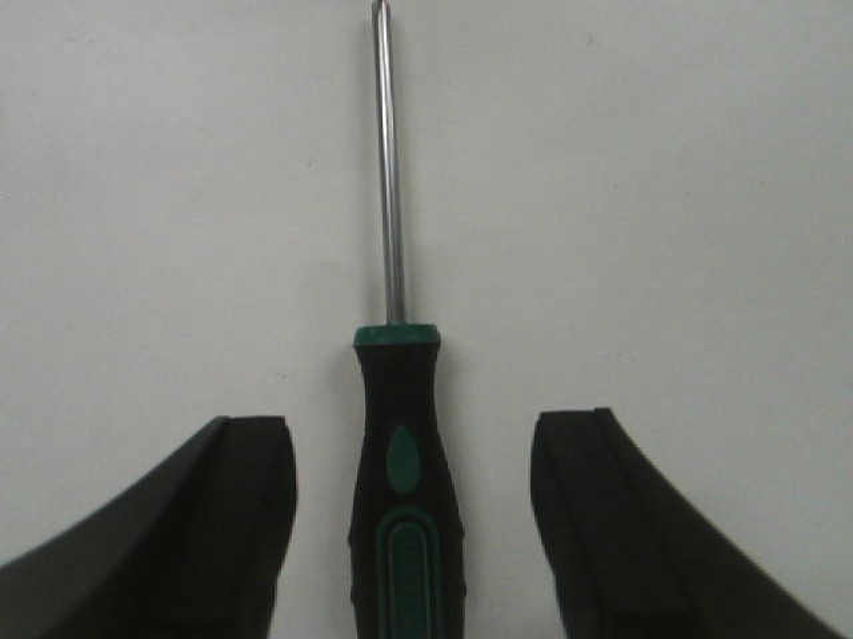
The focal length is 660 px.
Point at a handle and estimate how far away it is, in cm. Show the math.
Pixel: (407, 526)
Endpoints: (356, 483), (450, 481)
Size in the image = √((450 - 356)² + (483 - 481)²) = 94 px
True size ≈ 2.6 cm
Distance from the camera = focal length × true size / size in the image = 660 × 2.6 / 94 = 18.3 cm
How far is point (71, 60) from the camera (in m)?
0.209
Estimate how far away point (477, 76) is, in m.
0.213
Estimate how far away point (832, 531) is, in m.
0.211
